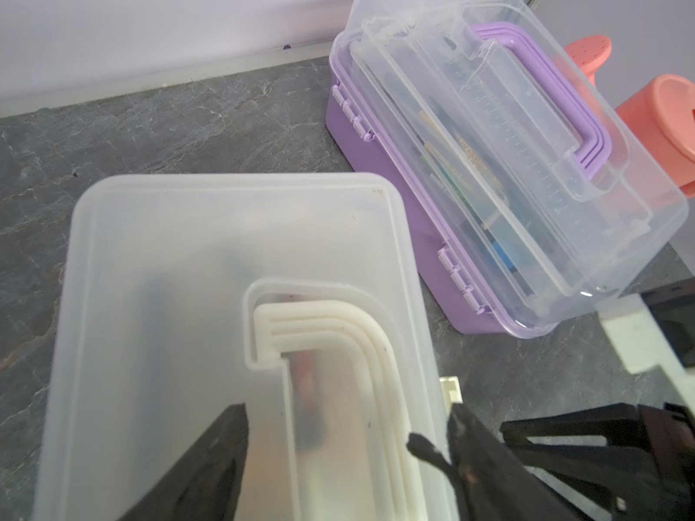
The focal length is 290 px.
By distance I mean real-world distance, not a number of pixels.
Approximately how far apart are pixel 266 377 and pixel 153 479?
4.6cm

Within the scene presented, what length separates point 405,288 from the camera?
13.4 centimetres

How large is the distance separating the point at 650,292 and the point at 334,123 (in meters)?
0.256

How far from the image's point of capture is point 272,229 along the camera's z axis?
0.127 metres

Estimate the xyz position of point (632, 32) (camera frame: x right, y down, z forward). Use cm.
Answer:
(37.8, -28.5, 39.3)

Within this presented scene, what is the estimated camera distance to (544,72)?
8.50 inches

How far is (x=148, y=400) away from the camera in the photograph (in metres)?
0.102

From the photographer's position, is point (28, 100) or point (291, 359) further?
point (28, 100)

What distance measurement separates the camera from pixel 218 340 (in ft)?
0.369

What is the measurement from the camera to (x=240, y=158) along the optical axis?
0.894ft

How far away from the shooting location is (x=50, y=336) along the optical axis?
19.7cm

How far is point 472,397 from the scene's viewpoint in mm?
260

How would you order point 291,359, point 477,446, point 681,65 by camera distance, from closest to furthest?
point 477,446 < point 291,359 < point 681,65

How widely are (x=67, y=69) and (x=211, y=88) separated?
12.0 centimetres

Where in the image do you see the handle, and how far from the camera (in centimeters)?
(326, 324), 11.9 centimeters

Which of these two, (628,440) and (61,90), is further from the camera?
(61,90)

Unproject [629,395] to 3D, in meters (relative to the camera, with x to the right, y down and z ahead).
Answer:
(0.283, 0.127, 0.302)

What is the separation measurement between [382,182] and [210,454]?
119 mm
